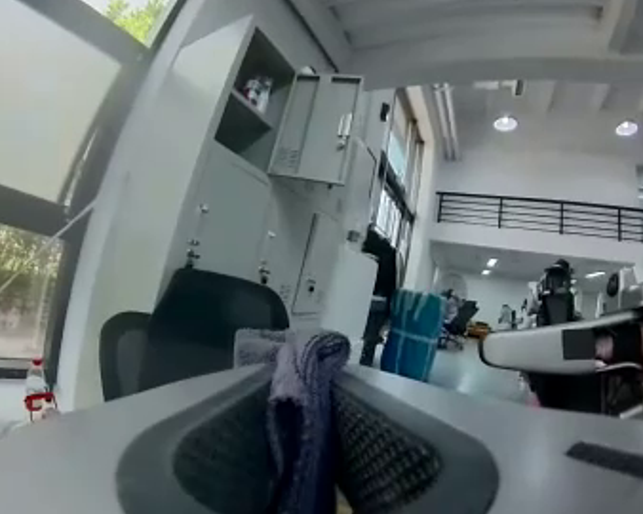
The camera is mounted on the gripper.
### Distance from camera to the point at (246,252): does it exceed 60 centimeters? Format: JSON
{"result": true}

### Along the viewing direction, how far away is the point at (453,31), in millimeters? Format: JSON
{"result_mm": 1598}

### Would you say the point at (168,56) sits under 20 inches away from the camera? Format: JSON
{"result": false}

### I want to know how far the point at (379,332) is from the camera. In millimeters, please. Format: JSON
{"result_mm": 2757}

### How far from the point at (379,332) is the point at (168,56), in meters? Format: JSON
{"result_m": 2.676}

